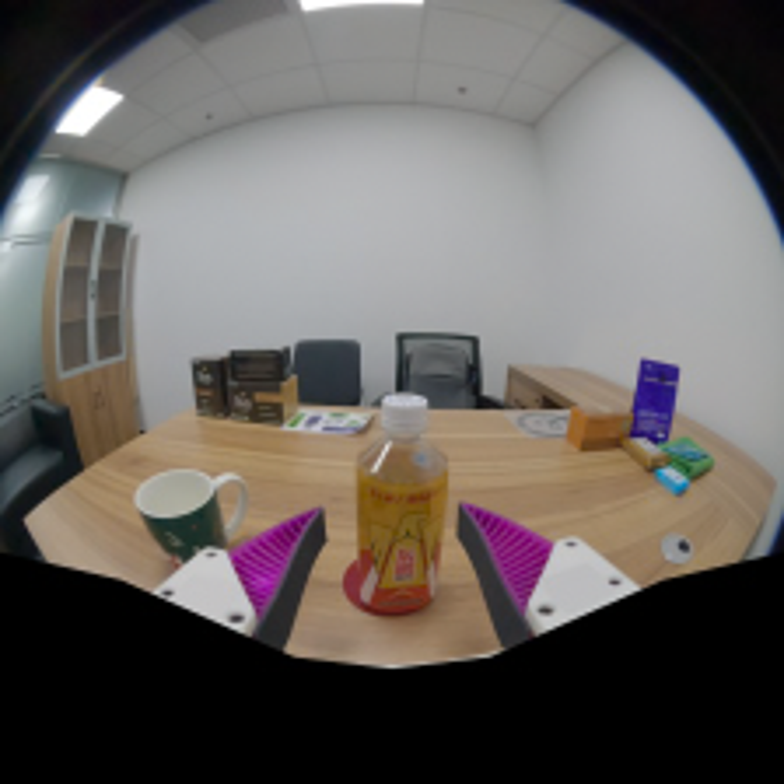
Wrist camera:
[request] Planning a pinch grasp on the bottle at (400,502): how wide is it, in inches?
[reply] 2.1 in.
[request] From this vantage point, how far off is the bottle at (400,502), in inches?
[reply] 6.6 in.
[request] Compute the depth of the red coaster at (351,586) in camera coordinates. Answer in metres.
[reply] 0.229 m.
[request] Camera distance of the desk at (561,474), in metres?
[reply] 0.444 m.
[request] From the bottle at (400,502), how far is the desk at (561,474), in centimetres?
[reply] 40.0 cm.
